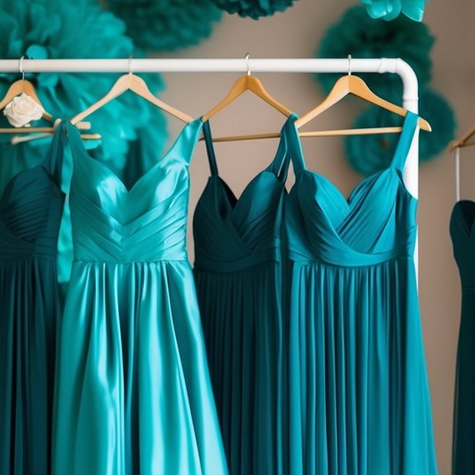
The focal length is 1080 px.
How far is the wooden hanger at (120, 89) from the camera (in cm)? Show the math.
Endpoints: (70, 120), (190, 116)
Real span: about 29.4 cm
Apparent span = sqrt((190 - 70)^2 + (120 - 116)^2) = 120 px
Distance from the camera = focal length * real span / apparent span = 1080 * 29.4 / 120 = 264.6 cm
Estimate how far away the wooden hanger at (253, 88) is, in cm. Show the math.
Endpoints: (205, 114), (291, 113)
Real span: about 21.1 cm
Apparent span = sqrt((291 - 205)^2 + (114 - 113)^2) = 86 px
Distance from the camera = focal length * real span / apparent span = 1080 * 21.1 / 86 = 265.0 cm
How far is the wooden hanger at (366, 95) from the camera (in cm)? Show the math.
Endpoints: (295, 126), (427, 121)
Real span: about 32.5 cm
Apparent span = sqrt((427 - 295)^2 + (126 - 121)^2) = 132 px
Distance from the camera = focal length * real span / apparent span = 1080 * 32.5 / 132 = 265.9 cm
